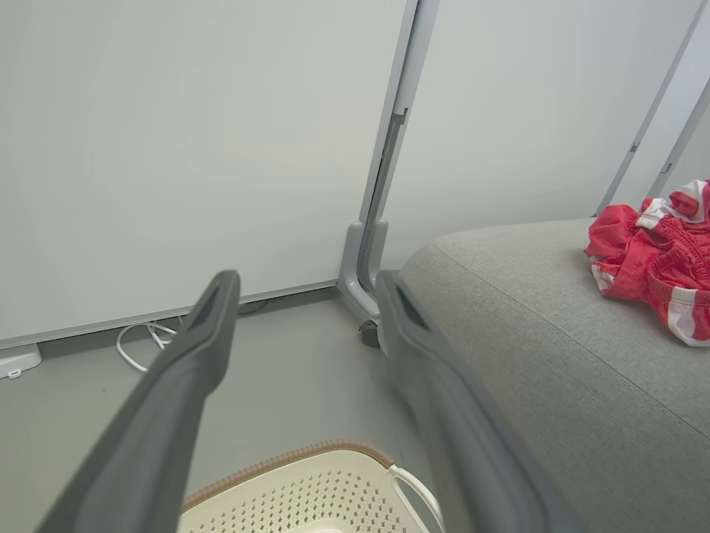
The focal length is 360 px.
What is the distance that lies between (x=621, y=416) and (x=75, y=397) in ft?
2.584

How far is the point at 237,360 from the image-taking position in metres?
0.746

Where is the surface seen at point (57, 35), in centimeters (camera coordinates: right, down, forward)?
(-38.9, -30.3, 41.6)

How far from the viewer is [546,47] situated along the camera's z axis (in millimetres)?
894

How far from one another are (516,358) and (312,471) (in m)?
0.288

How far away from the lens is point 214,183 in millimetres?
634

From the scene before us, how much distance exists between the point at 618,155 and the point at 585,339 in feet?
4.125

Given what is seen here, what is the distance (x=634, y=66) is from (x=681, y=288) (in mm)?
1067

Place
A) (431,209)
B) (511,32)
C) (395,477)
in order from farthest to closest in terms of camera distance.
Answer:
(431,209) → (511,32) → (395,477)

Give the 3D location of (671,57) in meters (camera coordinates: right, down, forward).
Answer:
(1.027, -0.679, 1.195)

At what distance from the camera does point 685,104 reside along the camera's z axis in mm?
1203

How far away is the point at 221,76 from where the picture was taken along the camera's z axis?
553 millimetres

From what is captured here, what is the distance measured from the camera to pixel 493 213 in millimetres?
1155

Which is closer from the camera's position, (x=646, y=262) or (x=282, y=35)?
(x=646, y=262)

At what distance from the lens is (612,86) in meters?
1.115

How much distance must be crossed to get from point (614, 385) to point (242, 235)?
2.040 feet

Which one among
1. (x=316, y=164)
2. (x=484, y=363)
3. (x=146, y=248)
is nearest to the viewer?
(x=484, y=363)

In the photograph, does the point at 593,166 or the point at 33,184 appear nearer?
the point at 33,184

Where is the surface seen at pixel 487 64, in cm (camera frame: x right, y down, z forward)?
(30.1, -46.0, 82.9)

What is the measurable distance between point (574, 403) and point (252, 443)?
1.555 feet

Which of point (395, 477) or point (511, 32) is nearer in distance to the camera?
point (395, 477)

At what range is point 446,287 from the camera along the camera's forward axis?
55.5 centimetres

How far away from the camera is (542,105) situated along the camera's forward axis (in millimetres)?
1001
